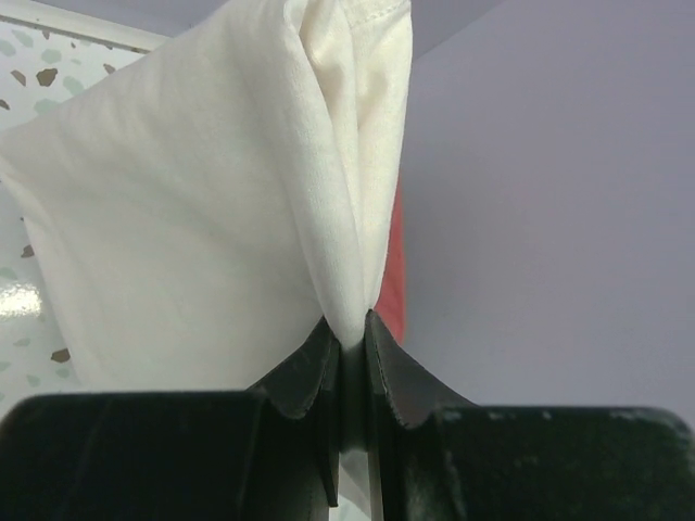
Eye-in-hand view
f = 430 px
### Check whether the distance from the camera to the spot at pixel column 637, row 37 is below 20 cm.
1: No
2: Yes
1

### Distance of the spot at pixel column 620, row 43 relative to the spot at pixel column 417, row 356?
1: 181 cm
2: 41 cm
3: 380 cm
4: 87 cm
2

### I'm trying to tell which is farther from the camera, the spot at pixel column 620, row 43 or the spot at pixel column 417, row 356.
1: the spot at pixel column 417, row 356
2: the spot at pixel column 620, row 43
1

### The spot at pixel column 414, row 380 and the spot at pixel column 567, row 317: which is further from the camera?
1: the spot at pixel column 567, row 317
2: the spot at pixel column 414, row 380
1

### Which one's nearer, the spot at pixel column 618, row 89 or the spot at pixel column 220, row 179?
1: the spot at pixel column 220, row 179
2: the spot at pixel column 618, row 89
1

